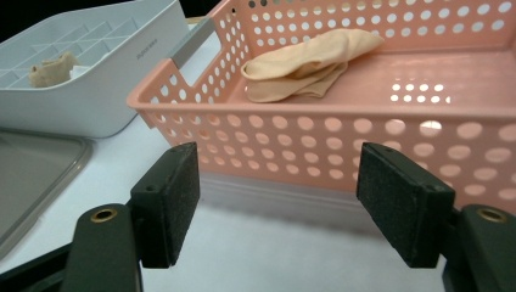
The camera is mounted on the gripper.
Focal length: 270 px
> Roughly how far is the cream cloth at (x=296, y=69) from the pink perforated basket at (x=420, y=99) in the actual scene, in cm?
approx. 11.4 cm
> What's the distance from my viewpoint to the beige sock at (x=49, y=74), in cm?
approx. 29.1 cm
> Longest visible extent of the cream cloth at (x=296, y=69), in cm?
approx. 14.6 cm
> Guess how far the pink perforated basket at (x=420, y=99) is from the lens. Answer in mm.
approx. 234 mm
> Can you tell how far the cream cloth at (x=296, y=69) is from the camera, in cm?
approx. 25.2 cm
